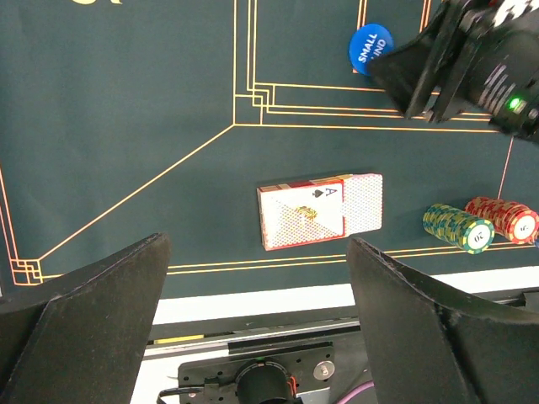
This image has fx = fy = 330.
The blue disc at (371, 41), relative to the gripper: left side or right side?
Options: right | left
-> right
tcp to the blue disc at (371, 41) along the approach axis, how far
Options: 16.7 inches | 6.0 inches | 10.0 inches | 27.8 inches
-> 10.0 inches
